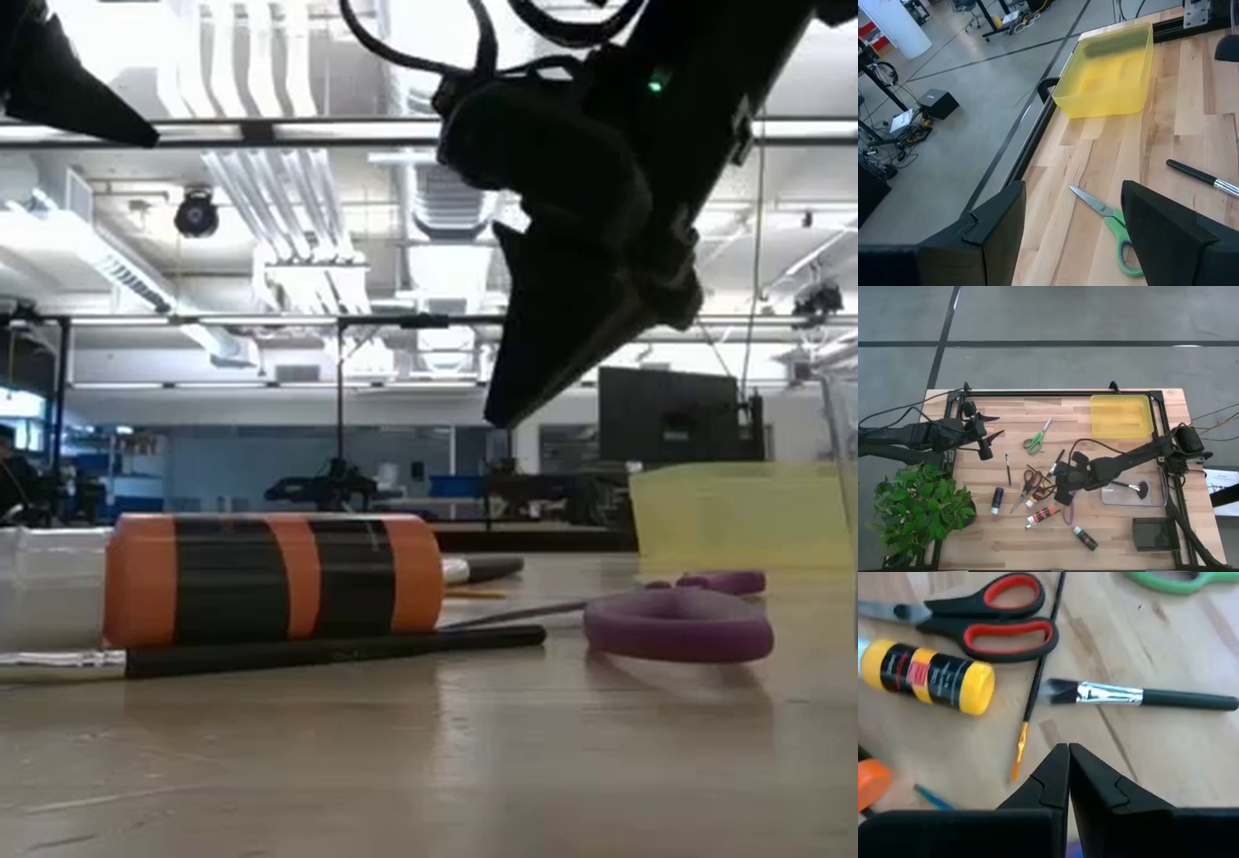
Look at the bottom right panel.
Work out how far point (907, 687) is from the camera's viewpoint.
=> 15.9 centimeters
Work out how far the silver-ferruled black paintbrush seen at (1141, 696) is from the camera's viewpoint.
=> 18.2 centimeters
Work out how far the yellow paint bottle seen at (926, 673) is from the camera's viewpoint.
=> 15.5 centimeters
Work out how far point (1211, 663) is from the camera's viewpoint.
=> 19.9 centimeters
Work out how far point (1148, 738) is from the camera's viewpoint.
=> 18.5 centimeters
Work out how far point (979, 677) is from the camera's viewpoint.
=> 15.8 centimeters
